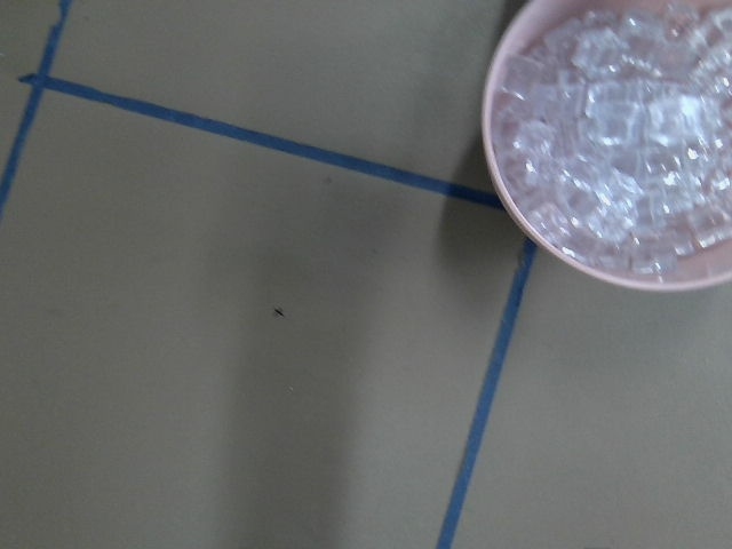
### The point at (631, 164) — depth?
The point at (631, 164) sits about 33.1 centimetres away.

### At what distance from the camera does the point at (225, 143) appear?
About 40.8 centimetres.

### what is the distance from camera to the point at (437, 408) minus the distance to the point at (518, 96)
Around 5.5 centimetres, I think.

